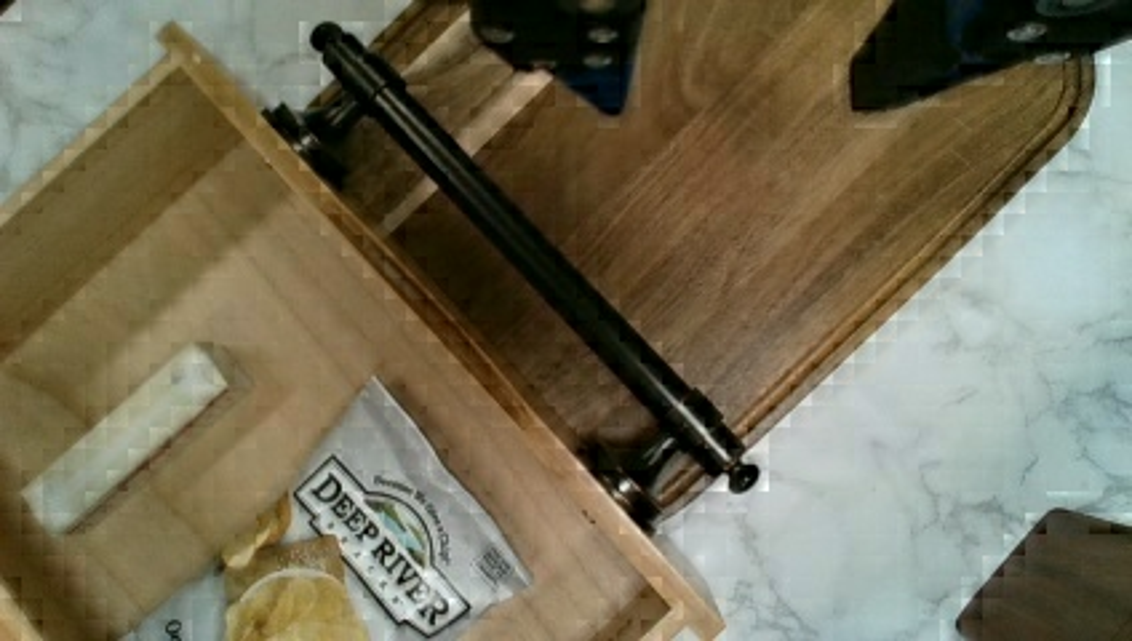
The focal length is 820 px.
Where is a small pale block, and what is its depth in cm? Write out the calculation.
Pixel: (126, 434)
Opposite edges: (109, 413), (150, 459)
Span in pixels = sqrt((150 - 109)^2 + (459 - 413)^2) = 62 px
True span: about 3.1 cm
Depth = focal length * true span / span in pixels = 820 * 3.1 / 62 = 41.0 cm
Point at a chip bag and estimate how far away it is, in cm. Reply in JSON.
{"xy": [367, 543], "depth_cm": 40.4}
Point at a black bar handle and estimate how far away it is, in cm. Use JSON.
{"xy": [535, 268], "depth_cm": 38.8}
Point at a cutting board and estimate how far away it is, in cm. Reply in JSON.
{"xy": [772, 228], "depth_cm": 45.2}
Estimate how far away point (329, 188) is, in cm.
37.3
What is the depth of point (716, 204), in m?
0.46
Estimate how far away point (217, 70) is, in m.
0.38
